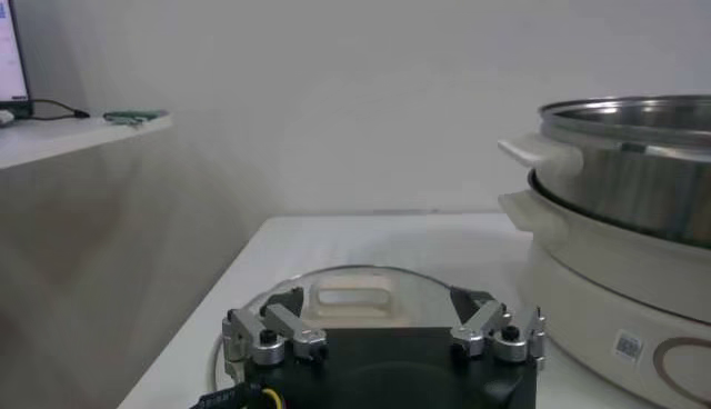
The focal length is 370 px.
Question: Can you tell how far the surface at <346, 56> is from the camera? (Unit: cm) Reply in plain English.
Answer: The z-distance from the camera to the surface at <346, 56> is 62.1 cm.

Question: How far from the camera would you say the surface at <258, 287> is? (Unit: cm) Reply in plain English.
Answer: The camera sees the surface at <258, 287> at a depth of 48.3 cm.

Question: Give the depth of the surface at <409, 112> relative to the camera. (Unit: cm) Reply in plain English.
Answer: The camera is separated from the surface at <409, 112> by 64.4 cm.

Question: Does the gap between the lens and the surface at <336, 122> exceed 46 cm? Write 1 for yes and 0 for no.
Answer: 1

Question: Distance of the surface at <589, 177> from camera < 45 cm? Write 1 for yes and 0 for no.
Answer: 1

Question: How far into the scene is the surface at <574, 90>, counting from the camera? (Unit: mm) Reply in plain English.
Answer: In camera coordinates, the surface at <574, 90> has a depth of 609 mm.

